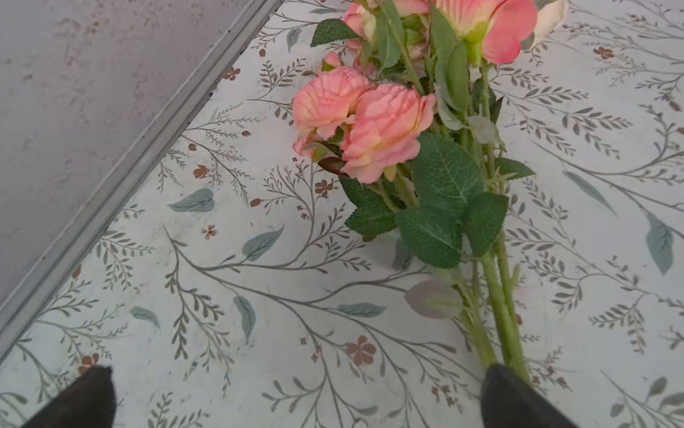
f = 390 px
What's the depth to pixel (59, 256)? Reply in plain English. The camera sees pixel (59, 256) at a depth of 268 millimetres.
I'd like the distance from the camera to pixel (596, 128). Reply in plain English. Relative to the camera, pixel (596, 128) sits at a depth of 300 millimetres.
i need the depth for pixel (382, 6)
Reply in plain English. The depth of pixel (382, 6) is 254 millimetres.
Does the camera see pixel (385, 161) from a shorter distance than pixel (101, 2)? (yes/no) Yes.
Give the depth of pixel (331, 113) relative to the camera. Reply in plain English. The camera's distance to pixel (331, 113) comes out to 251 millimetres.
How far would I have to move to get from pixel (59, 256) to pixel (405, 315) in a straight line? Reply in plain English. The real-world distance between pixel (59, 256) and pixel (405, 315) is approximately 244 millimetres.
